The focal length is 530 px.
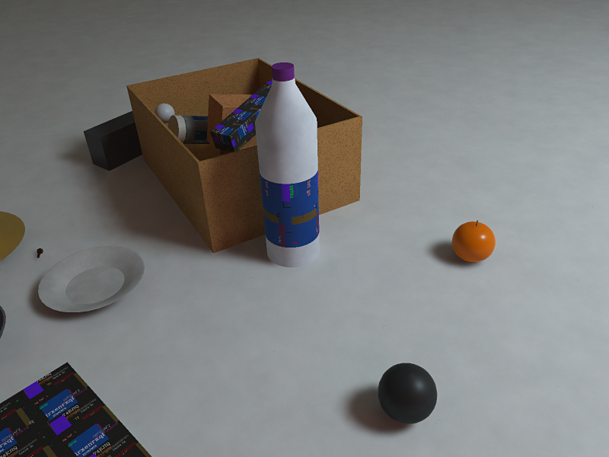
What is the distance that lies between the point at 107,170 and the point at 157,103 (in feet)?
0.591

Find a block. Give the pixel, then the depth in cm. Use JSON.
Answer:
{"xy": [113, 142], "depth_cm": 112.0}

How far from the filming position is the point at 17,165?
1.169 m

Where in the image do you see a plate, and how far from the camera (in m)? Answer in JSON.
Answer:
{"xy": [91, 279], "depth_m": 0.834}

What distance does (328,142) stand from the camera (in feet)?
2.938

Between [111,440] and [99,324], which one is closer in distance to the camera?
[111,440]

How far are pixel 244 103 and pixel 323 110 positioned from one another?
150 millimetres

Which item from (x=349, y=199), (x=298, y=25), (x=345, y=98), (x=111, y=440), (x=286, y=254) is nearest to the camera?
(x=111, y=440)

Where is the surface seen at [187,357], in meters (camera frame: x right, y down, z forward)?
(-0.155, 0.171, 0.701)

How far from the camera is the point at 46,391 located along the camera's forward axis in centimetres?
65.0

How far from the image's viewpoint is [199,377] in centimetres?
67.3

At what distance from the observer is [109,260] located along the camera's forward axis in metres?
0.864

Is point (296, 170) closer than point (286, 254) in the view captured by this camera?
Yes

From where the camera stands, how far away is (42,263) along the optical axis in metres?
0.877

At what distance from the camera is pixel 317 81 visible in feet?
5.064

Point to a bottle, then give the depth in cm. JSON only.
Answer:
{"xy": [288, 171], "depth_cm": 74.6}

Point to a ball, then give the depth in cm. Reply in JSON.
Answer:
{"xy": [407, 393], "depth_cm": 57.2}

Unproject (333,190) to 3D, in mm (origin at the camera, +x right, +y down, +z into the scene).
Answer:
(53, -68, 957)

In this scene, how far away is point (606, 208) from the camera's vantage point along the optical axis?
37.59 inches

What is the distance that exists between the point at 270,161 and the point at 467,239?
12.75 inches

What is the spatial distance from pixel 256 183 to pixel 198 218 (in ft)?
0.402
